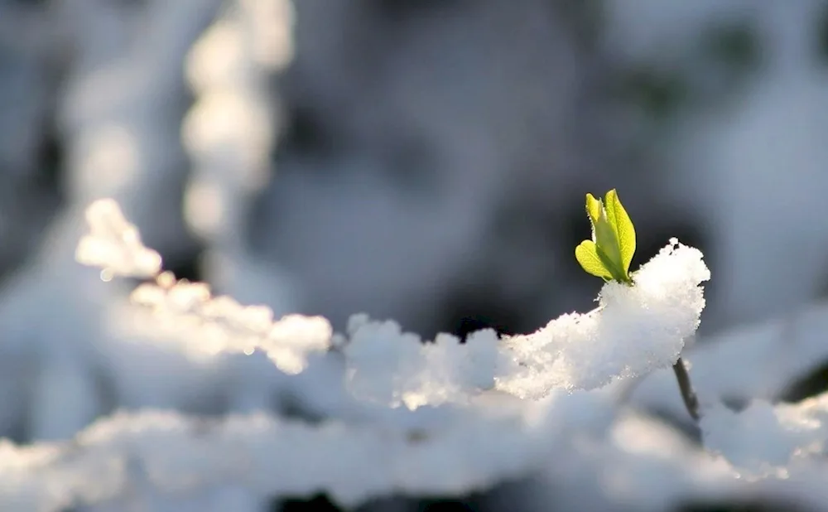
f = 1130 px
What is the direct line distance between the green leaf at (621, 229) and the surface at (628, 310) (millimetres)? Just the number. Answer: 17
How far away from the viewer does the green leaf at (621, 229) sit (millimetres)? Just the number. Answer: 223
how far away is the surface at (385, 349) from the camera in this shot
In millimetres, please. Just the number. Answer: 251
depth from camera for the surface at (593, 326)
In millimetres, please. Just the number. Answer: 231
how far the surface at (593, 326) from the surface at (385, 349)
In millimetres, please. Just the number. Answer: 48
